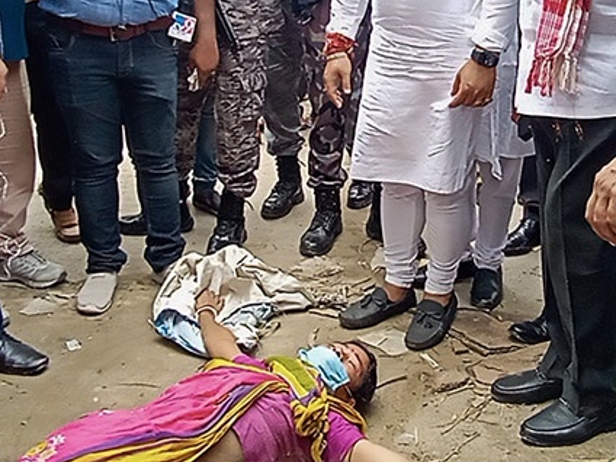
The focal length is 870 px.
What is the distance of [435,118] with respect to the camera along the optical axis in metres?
3.08

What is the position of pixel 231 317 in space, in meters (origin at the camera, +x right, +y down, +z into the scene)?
(-0.29, 0.33, 3.46)

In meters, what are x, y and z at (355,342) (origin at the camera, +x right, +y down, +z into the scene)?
(0.18, 0.41, 3.29)

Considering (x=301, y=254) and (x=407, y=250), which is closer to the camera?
(x=407, y=250)

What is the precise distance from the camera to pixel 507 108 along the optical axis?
3159 millimetres

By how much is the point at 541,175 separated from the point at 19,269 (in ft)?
7.71

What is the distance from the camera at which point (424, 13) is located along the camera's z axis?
3039mm

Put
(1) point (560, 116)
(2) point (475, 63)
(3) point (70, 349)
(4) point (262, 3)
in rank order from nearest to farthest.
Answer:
(1) point (560, 116) < (2) point (475, 63) < (3) point (70, 349) < (4) point (262, 3)

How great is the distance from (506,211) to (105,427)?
177 centimetres

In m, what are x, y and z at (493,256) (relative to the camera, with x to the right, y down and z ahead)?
(0.76, 0.10, 3.52)

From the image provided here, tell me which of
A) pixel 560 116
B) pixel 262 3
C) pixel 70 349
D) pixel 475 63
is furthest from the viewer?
pixel 262 3

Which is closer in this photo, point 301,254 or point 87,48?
point 87,48

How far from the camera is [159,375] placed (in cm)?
315

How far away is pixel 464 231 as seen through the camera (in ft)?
10.6

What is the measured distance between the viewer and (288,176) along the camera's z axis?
4718 millimetres

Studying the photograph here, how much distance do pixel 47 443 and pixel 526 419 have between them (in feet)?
4.71

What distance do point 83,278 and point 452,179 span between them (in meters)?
1.79

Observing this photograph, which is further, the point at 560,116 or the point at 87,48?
the point at 87,48

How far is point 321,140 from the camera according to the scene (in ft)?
13.6

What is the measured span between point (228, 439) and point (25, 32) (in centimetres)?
223

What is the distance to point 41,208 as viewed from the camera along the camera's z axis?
15.8ft

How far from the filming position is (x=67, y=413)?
2.94 m

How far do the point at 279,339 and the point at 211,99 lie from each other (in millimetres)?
1539
